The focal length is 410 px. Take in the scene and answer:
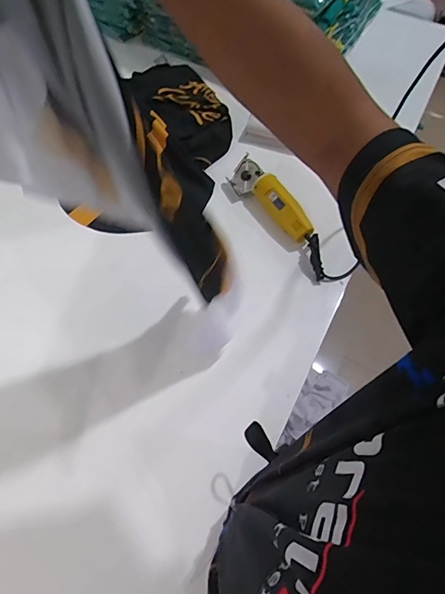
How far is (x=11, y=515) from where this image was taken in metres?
0.578

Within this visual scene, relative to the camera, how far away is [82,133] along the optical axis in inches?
15.84

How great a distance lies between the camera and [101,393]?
0.718 m

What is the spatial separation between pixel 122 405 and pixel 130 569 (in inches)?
9.68

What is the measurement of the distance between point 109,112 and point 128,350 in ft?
1.485

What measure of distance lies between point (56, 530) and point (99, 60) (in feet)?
1.993

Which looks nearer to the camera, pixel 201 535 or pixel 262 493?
pixel 262 493

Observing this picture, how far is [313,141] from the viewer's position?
347mm

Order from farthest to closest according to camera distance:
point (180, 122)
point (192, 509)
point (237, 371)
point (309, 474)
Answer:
point (180, 122)
point (237, 371)
point (192, 509)
point (309, 474)

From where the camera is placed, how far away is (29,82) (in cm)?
36.8

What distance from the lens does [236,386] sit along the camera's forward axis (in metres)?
0.705

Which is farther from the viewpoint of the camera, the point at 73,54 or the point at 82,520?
the point at 82,520

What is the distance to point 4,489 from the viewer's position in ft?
1.923

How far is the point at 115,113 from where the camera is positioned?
0.391 m

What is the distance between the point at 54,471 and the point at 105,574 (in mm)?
161

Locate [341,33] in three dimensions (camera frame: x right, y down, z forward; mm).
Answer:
(334, -741, 1133)

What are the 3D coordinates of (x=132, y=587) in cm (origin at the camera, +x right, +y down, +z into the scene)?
(-12.9, 41.4, 58.5)

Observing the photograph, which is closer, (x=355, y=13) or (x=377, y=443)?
(x=377, y=443)

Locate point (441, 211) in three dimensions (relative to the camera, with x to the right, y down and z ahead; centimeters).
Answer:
(14.6, -5.7, 27.2)

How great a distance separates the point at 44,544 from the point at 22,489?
81 millimetres

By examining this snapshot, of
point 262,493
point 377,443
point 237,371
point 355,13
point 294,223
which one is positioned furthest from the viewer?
point 355,13

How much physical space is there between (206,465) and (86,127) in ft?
1.735

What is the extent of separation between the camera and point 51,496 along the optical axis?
23.71 inches
